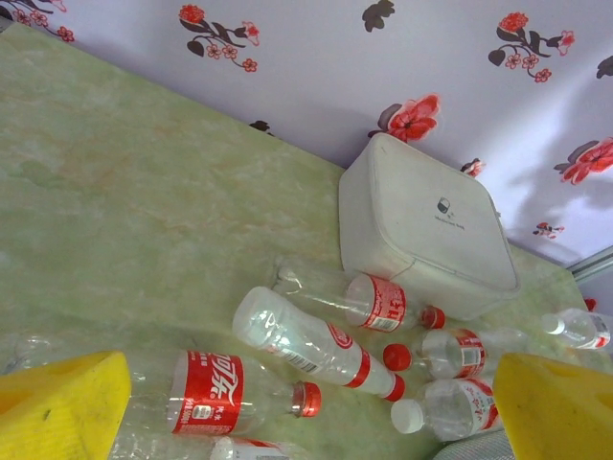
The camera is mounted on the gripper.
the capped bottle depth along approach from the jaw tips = 197 millimeters
